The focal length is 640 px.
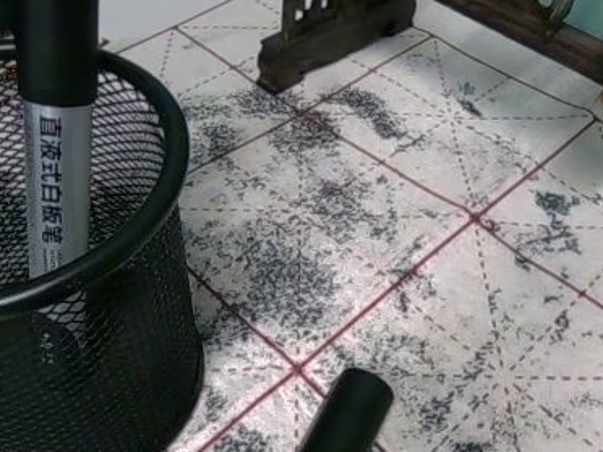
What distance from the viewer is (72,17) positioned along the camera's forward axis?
0.145 metres

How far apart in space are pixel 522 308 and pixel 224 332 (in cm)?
10.8

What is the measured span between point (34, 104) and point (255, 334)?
0.107 meters

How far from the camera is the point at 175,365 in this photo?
178mm

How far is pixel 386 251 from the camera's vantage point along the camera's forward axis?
0.815ft

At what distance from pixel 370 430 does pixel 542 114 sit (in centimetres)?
19.4

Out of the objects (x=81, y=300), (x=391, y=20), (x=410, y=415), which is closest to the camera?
(x=81, y=300)

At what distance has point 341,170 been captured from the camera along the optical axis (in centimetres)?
27.9

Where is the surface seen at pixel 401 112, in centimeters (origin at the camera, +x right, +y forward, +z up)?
(4.7, 30.9, 5.3)

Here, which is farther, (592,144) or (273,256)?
(592,144)

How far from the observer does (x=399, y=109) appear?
31.1 centimetres

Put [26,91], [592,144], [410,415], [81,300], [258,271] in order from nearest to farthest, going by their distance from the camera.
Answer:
[81,300] < [26,91] < [410,415] < [258,271] < [592,144]

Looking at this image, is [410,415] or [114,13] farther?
[114,13]

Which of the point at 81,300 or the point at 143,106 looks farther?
the point at 143,106

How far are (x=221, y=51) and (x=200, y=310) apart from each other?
164 mm

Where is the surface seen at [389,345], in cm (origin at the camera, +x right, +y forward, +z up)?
(3.0, 22.0, -4.2)

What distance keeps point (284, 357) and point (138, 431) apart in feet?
0.192

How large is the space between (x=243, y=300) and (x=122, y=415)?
7.4cm

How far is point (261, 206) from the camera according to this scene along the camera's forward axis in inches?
10.31

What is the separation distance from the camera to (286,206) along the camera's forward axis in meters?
0.263

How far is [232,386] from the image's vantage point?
0.206 metres

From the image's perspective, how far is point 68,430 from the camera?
15.6cm

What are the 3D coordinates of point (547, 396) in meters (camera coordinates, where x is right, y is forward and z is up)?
(0.081, 0.210, -0.057)
